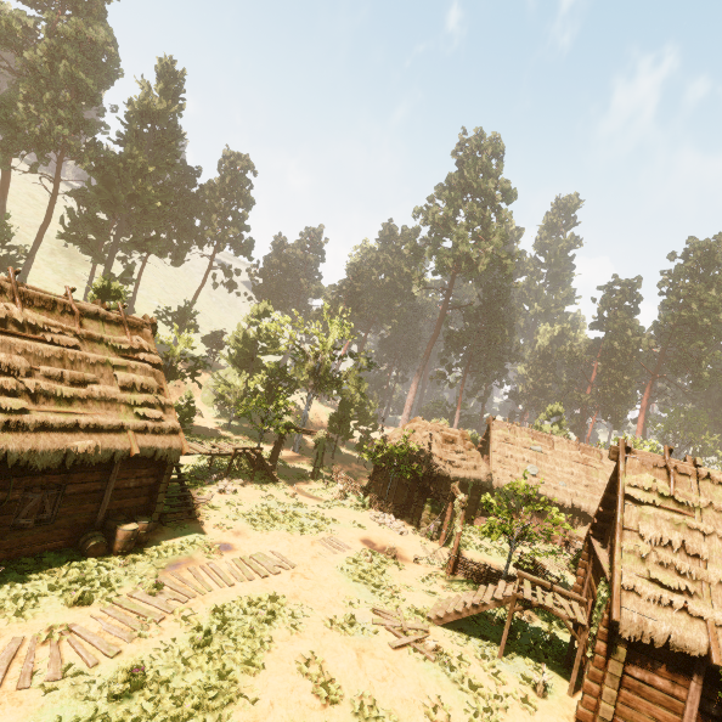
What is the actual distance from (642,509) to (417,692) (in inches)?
345

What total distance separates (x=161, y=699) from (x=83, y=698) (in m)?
1.47

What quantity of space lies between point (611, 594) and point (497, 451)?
20.9 meters

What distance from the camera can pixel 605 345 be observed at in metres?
62.0

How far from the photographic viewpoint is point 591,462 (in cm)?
3104

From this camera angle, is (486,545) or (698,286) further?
(698,286)

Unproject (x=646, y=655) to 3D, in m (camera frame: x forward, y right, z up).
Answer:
(9.92, 7.55, -7.80)

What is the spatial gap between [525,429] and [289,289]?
4897cm

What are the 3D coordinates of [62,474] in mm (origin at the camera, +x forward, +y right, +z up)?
(12128, -9114, -3490)

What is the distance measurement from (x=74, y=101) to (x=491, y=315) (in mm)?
59405

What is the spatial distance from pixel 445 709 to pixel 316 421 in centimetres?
4763

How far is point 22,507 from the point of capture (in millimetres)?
11493

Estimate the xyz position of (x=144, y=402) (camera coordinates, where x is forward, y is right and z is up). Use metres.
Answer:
(14.94, -8.17, -1.60)

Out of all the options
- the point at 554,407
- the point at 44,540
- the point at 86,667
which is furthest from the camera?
the point at 554,407

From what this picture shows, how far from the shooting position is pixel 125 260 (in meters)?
52.1

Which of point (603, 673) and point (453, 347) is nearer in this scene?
point (603, 673)

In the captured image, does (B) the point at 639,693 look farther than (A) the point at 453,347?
No

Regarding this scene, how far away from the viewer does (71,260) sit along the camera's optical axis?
2671 inches

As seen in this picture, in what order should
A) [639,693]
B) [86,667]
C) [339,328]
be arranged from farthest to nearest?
1. [339,328]
2. [639,693]
3. [86,667]

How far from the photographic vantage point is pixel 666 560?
1074 cm

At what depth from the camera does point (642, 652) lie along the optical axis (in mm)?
9990

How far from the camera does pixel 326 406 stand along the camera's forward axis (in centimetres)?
6272

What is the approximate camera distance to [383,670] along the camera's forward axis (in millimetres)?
10880
